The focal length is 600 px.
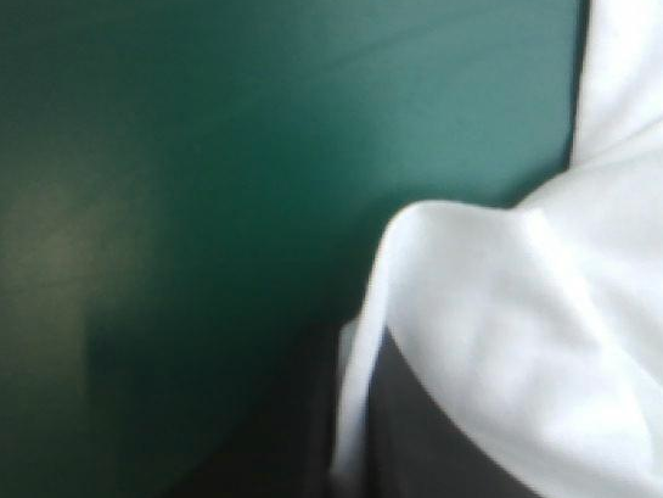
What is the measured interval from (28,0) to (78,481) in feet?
0.331

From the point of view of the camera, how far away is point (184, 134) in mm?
123

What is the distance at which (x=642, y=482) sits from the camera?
132 millimetres

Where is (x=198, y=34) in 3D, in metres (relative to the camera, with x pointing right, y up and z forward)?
(-0.027, 0.043, 0.119)

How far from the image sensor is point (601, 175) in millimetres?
127

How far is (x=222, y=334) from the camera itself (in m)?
0.131

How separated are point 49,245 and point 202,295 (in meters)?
0.033

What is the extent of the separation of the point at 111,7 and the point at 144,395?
0.264ft

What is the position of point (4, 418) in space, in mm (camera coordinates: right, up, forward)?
(-70, -36, 134)

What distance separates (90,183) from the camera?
12.4cm

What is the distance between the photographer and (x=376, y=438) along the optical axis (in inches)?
3.13

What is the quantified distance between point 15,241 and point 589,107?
0.123 meters

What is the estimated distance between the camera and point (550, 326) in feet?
0.418

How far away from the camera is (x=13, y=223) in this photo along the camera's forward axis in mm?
126

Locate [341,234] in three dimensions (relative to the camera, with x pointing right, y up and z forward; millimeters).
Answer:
(2, 3, 127)

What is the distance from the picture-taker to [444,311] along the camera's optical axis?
0.418 ft

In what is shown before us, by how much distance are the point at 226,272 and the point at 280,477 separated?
0.210ft

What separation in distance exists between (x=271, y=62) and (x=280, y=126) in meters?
0.013
